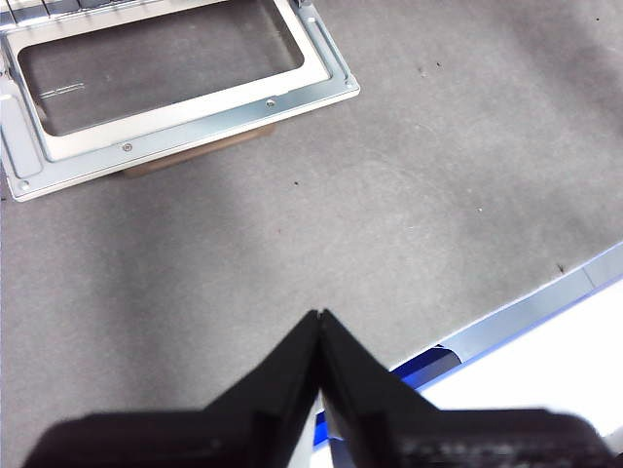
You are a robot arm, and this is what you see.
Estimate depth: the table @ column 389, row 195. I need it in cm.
Around 42.5 centimeters.
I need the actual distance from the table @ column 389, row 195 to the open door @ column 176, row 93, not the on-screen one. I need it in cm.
Around 22.2 centimeters.
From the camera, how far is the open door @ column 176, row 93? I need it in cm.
Around 41.3 centimeters.
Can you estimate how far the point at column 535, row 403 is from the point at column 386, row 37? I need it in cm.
Around 39.4 centimeters.
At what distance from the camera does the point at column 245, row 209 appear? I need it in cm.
Around 39.3 centimeters.
